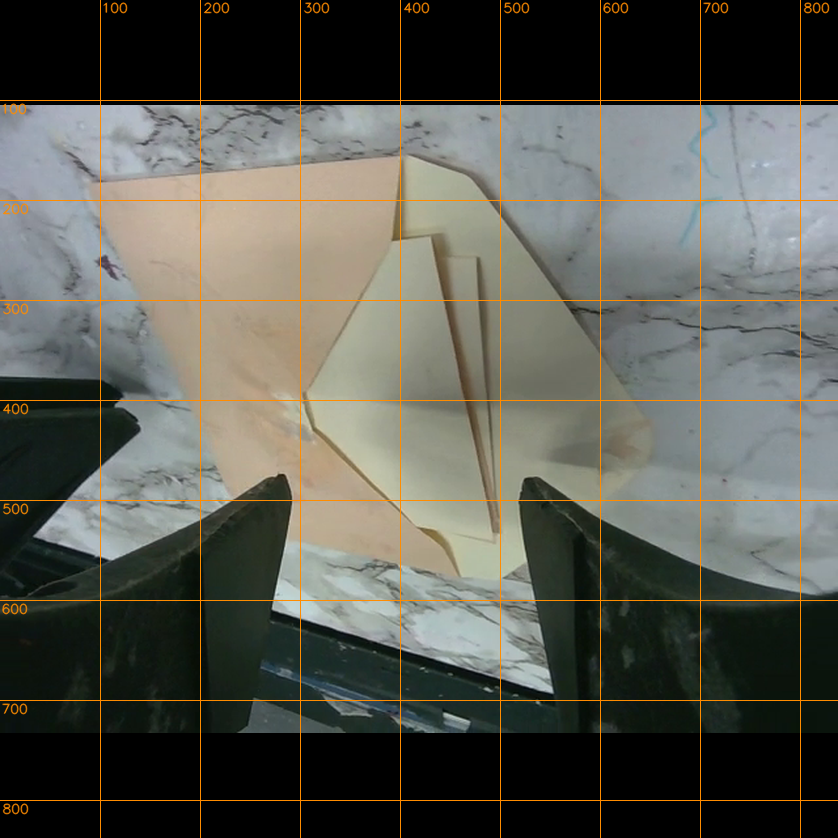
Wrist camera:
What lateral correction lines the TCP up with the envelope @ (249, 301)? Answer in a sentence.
The sideways correction needed to align the end effector with the envelope @ (249, 301) is 2.0 inches to the left.

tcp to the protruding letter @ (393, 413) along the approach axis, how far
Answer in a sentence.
The gripper's remaining advance to be level with the protruding letter @ (393, 413) is 1.3 inches.

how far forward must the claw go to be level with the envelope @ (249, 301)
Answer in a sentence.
Measured along the approach axis, the fingertips are short of the envelope @ (249, 301) by 2.3 inches.

